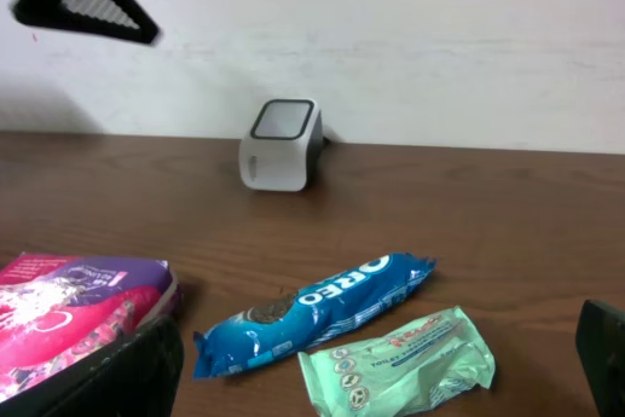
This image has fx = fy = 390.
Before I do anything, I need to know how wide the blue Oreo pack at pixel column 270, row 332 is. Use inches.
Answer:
Looks like 1.6 in.
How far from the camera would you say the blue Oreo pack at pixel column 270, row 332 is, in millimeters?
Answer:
About 269 mm from the camera.
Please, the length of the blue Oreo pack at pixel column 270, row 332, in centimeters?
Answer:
Somewhere around 18.8 cm.
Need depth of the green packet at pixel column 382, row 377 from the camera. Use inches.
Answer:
Roughly 9.3 in.
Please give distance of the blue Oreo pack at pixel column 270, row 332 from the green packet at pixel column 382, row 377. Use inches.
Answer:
3.3 in or so.
